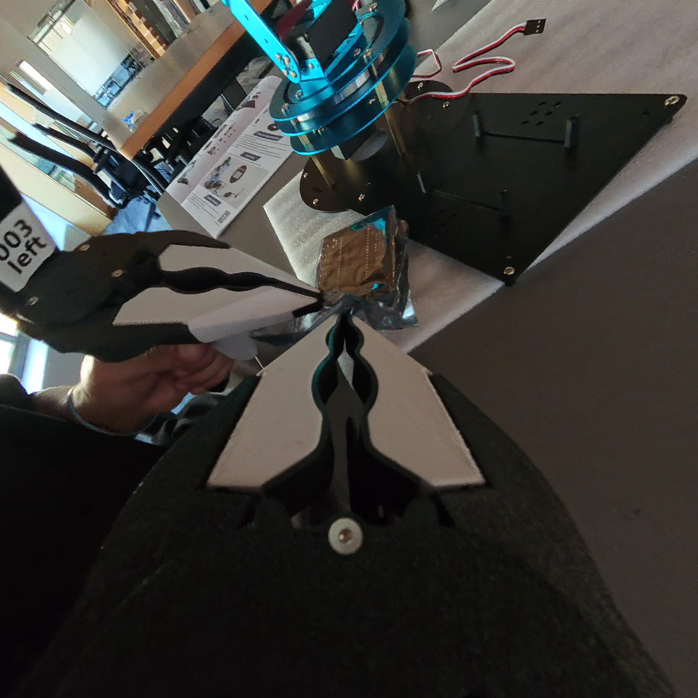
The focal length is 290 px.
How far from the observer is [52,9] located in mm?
4128

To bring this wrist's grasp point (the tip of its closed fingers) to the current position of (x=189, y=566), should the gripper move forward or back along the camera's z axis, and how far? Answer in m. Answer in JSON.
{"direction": "back", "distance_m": 0.105}

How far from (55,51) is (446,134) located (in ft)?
23.672

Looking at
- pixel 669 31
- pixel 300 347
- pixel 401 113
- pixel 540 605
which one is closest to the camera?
pixel 540 605

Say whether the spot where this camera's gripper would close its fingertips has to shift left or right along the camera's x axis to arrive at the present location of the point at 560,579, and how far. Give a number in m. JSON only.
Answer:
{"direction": "right", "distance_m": 0.036}

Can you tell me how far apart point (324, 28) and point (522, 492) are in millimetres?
287

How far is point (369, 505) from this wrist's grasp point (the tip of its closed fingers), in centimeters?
9.9

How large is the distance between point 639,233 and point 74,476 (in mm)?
371

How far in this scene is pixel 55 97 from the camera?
4.348m

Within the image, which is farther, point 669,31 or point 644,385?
point 669,31

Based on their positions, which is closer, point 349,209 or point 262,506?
point 262,506

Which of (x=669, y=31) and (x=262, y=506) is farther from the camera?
(x=669, y=31)

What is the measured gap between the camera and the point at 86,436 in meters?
0.240

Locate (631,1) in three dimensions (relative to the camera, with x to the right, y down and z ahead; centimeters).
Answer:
(19.9, -24.5, 20.7)

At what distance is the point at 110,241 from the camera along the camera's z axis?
17.7 cm

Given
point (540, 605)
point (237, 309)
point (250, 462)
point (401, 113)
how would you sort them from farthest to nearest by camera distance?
point (401, 113), point (237, 309), point (250, 462), point (540, 605)

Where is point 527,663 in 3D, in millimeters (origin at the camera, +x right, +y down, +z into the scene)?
(23, 41, 38)

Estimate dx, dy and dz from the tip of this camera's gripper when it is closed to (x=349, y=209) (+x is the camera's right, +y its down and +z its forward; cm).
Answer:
(0.1, -10.5, 10.1)

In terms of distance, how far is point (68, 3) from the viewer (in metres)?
4.169

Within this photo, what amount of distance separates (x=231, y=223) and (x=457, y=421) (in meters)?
0.408

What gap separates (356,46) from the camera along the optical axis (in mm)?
211

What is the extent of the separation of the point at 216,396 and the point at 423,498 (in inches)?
14.84

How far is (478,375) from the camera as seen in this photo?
156 mm

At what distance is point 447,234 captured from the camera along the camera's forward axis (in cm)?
19.1

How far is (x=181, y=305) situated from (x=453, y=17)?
1.454 feet

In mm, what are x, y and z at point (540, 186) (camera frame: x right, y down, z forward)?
(112, -95, 172)

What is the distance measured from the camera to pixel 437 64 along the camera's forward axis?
11.32 inches
